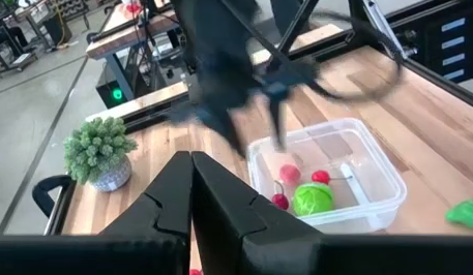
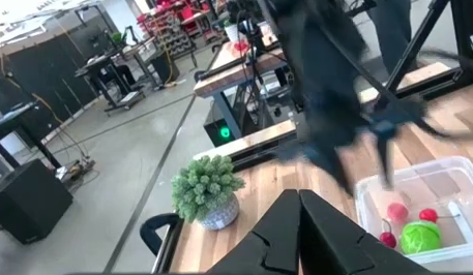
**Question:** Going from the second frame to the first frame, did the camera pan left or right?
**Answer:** right

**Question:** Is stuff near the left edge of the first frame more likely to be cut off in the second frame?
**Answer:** no

